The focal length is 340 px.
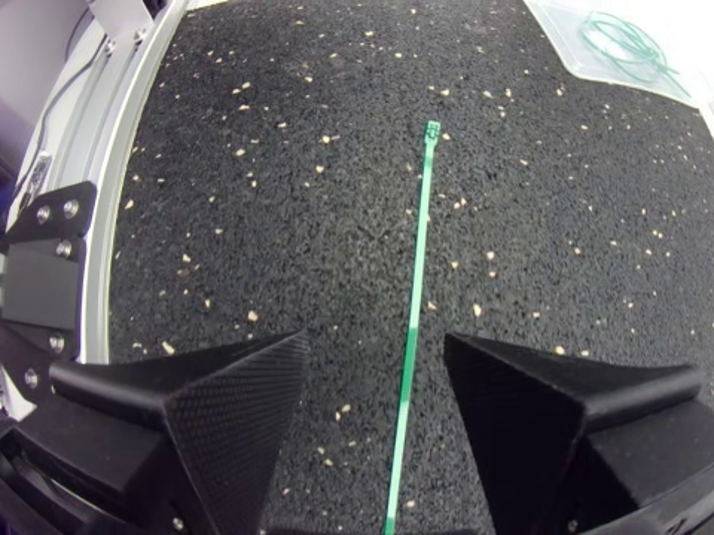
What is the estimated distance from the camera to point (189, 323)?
0.596ft

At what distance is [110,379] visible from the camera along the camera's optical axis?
0.050 metres

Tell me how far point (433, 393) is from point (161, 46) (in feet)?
1.167

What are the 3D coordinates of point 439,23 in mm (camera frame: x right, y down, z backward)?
(67, -207, -226)

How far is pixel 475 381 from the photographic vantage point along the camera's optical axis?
0.085 meters

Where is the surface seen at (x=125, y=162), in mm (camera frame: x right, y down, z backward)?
(-179, -77, -206)

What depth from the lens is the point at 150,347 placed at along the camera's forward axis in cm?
17.9

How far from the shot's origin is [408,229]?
0.188 metres

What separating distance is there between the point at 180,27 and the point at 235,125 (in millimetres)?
176

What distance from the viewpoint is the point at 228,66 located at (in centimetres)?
22.3

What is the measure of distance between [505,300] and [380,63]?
187 mm

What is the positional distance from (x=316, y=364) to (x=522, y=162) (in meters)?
0.178

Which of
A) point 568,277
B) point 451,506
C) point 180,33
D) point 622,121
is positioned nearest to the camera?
point 451,506

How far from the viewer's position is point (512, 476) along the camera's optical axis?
6.2cm

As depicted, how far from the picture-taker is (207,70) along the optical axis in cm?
22.4

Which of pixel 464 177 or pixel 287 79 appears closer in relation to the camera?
pixel 464 177

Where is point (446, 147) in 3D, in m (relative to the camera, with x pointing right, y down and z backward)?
(0.056, -0.075, -0.198)

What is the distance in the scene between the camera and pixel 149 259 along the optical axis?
19.1cm

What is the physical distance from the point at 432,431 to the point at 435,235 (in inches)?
4.31

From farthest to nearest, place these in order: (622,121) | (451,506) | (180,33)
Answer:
1. (180,33)
2. (622,121)
3. (451,506)

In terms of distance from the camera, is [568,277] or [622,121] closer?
[568,277]

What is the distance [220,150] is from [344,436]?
19.2cm

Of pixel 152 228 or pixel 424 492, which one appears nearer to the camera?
pixel 424 492
